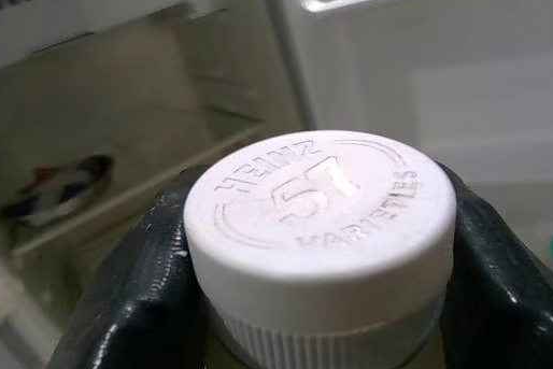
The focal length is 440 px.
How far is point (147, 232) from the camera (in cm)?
6.7
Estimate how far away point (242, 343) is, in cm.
6.5
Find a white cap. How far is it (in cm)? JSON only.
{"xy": [320, 230], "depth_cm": 5.9}
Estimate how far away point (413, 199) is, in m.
0.06
